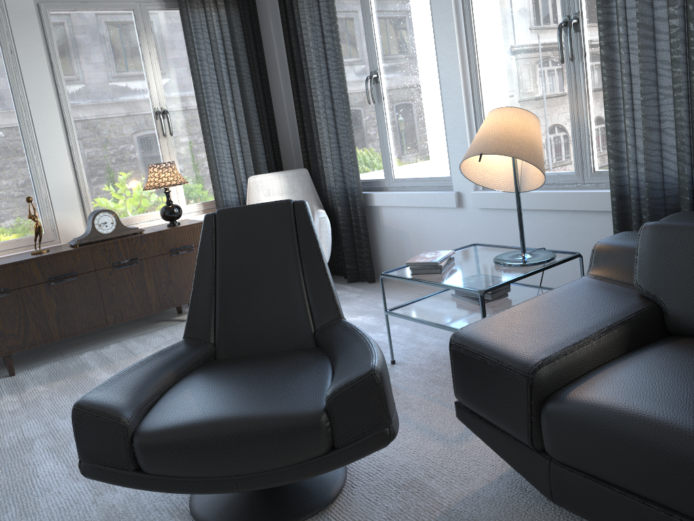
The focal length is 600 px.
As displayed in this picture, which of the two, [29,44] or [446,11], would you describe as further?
[29,44]

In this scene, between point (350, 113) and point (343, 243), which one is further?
point (343, 243)

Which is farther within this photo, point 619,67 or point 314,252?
point 619,67

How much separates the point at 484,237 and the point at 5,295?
2564 millimetres

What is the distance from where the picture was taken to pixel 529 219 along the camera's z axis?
2.98 metres

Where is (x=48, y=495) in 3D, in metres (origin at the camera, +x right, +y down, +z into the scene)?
(-0.97, 0.84, 1.96)

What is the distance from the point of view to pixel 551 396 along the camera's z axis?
1.44m

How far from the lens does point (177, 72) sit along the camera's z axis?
4132mm

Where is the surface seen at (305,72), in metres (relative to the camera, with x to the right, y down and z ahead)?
(-0.28, -1.13, 4.16)

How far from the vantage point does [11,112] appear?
11.8 ft

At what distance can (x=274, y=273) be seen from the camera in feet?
6.67

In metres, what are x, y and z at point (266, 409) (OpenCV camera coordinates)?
(-0.20, 0.44, 1.51)

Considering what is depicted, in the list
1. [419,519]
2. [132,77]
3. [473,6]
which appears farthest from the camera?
[132,77]

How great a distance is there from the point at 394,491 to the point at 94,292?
236cm

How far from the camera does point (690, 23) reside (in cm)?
206

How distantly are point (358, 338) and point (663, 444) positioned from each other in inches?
32.3

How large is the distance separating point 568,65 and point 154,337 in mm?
2680

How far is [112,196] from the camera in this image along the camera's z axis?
3.94 meters

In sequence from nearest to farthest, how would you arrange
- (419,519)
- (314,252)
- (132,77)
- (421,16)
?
1. (419,519)
2. (314,252)
3. (421,16)
4. (132,77)

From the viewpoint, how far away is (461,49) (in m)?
3.14

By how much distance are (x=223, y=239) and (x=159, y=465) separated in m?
0.81

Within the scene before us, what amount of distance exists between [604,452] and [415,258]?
1318 millimetres

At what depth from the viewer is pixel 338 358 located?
5.57 ft
